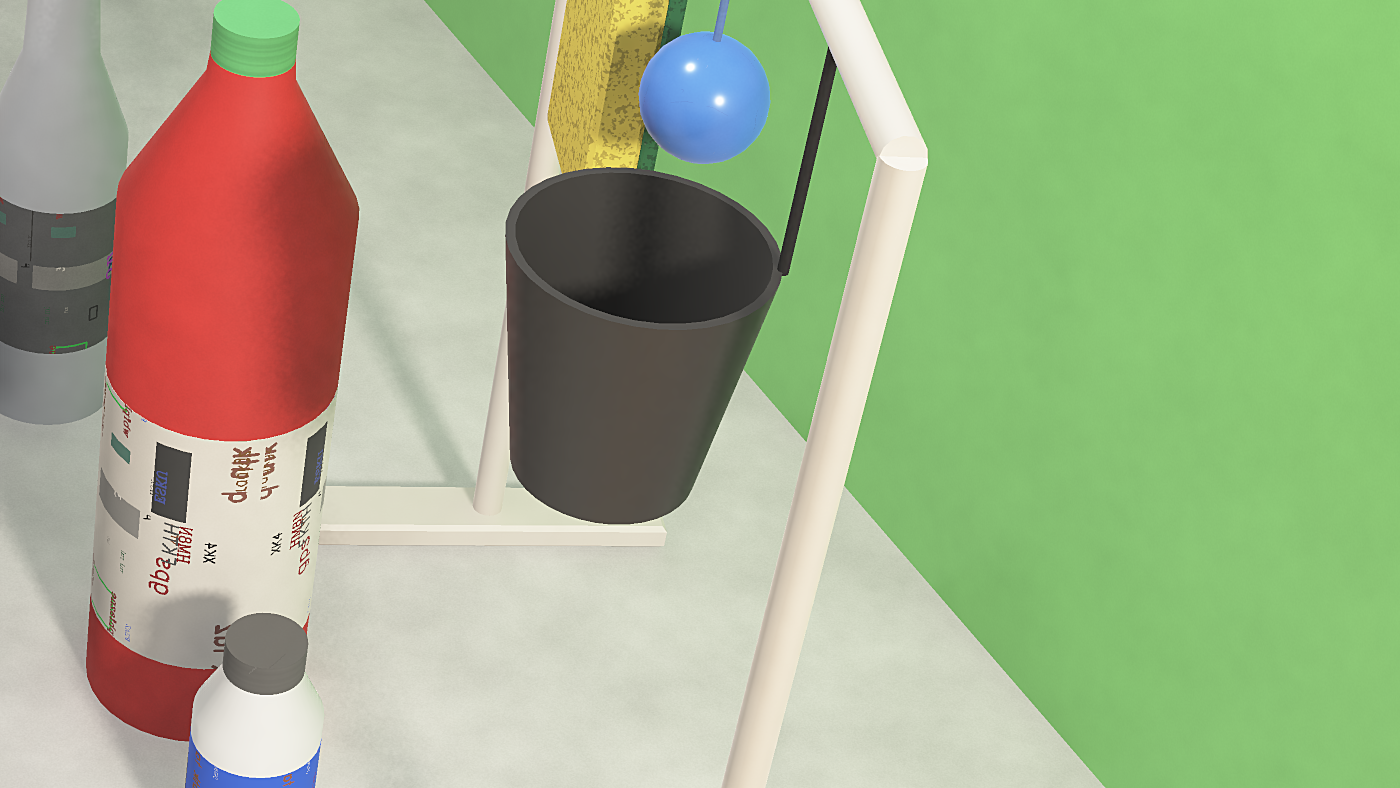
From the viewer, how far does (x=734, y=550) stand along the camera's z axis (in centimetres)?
133.8

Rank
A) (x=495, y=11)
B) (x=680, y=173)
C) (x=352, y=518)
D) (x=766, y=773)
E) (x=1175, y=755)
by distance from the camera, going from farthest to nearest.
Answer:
(x=495, y=11)
(x=680, y=173)
(x=352, y=518)
(x=1175, y=755)
(x=766, y=773)

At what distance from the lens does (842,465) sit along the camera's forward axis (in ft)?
2.696

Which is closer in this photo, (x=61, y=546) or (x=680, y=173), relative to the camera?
(x=61, y=546)

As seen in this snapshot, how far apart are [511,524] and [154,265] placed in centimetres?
29.5

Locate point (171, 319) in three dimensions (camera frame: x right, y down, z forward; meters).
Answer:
(-0.190, -0.027, 1.063)

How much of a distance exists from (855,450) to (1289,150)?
1.135ft

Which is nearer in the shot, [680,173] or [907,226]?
[907,226]

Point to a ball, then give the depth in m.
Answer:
(704, 98), 0.940 m

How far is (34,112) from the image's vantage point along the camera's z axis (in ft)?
4.054

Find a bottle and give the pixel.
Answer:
(217, 373)

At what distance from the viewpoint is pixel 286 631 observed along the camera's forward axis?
107.8cm

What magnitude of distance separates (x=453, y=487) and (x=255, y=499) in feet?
0.703

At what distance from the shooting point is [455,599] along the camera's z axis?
1.279 m

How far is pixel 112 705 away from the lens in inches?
46.68

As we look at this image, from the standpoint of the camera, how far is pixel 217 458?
1097mm

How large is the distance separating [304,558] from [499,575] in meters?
0.154

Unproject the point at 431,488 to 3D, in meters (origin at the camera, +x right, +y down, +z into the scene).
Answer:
(-0.120, 0.042, 1.317)

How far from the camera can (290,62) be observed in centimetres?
103.8
